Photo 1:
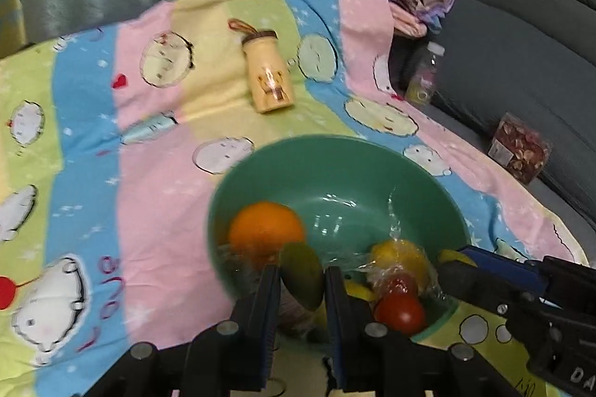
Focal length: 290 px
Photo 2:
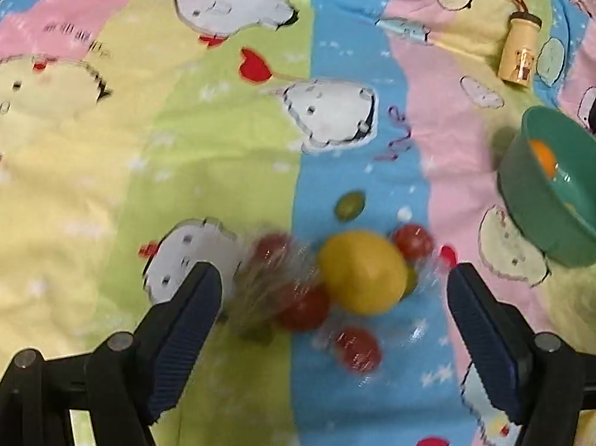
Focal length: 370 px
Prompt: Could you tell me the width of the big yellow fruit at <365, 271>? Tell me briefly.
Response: About 0.052 m, judging by the image.

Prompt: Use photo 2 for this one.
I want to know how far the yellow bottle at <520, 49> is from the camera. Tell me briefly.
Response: Its depth is about 0.581 m.

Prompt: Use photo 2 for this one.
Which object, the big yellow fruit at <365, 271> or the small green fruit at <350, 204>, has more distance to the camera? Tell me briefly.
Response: I'd go with the small green fruit.

